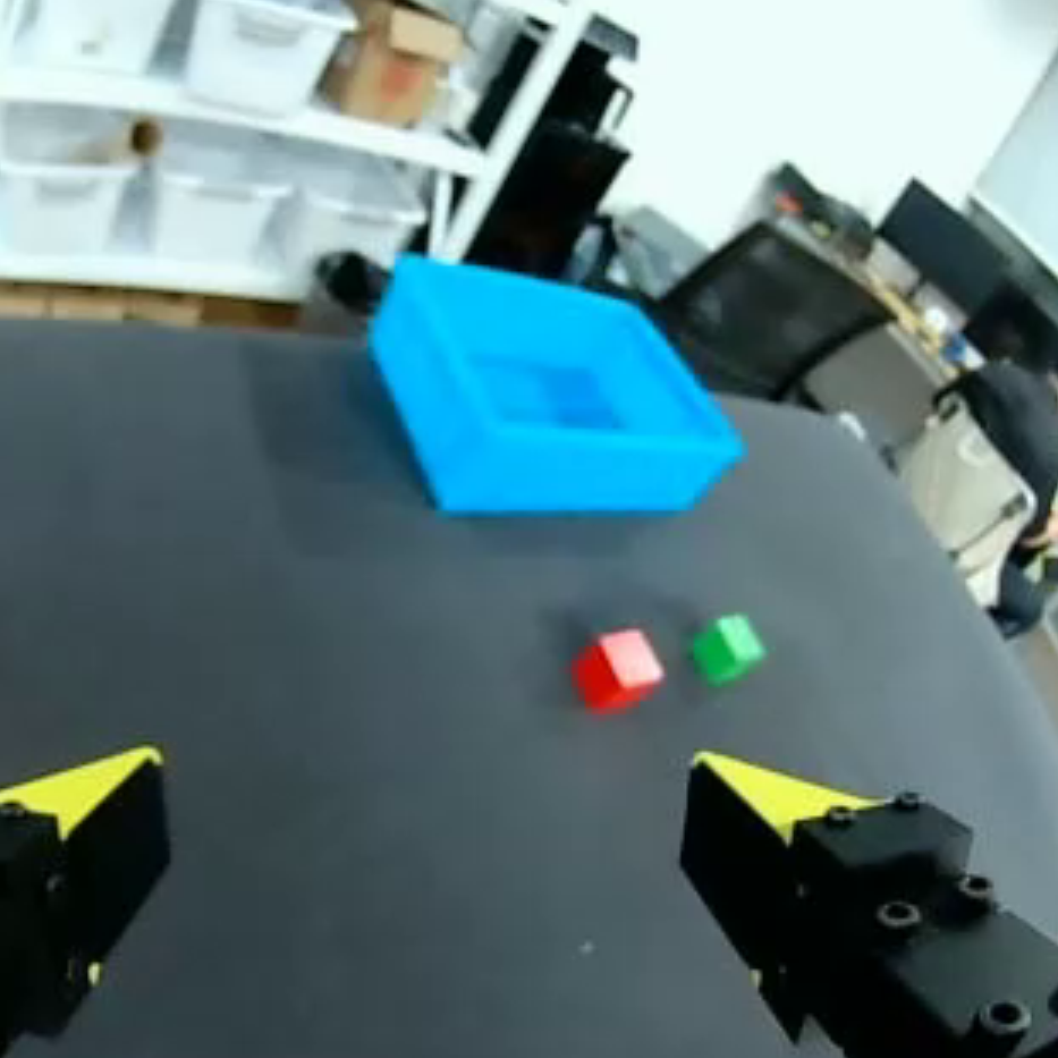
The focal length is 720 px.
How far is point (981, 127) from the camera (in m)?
2.309
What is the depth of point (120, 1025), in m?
0.172
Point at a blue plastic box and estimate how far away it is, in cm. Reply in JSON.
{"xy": [542, 396], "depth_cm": 54.4}
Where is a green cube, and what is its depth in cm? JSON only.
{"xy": [722, 651], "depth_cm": 40.2}
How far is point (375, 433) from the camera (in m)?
0.435
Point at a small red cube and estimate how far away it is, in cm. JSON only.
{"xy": [617, 668], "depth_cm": 34.6}
